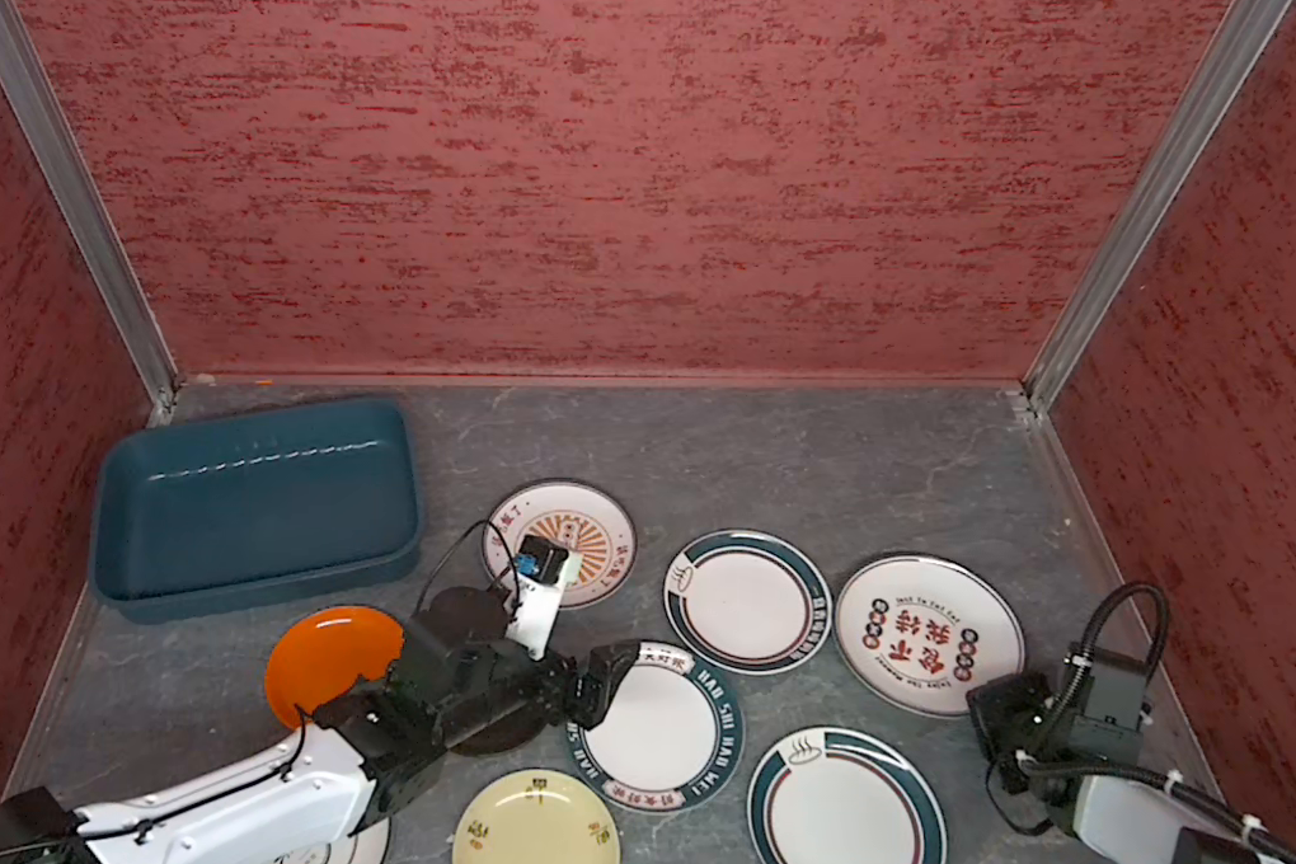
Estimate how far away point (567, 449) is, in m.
1.180
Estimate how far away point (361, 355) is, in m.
1.247
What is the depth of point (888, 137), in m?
1.005
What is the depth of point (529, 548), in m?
0.723
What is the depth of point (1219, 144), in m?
0.973
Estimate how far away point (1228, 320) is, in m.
0.951
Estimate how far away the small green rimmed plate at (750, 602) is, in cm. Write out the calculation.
Physical size: about 18.7 cm
Opposite edges: (665, 602), (834, 602)
Apparent size = 834 - 665 = 169 px
Focal length: about 920 px
Depth = focal length * physical size / apparent size = 920 * 18.7 / 169 = 101.8 cm
